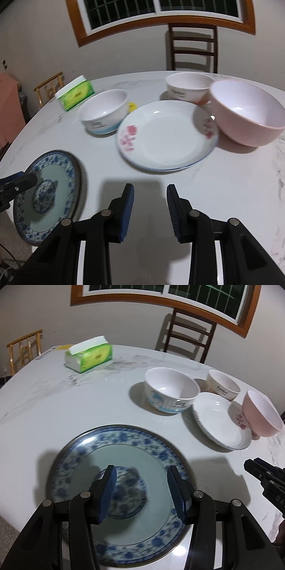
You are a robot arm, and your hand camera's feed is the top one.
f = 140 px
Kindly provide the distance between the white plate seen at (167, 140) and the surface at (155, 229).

149 mm

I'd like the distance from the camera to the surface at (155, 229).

140 mm

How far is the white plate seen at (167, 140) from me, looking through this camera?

237 mm

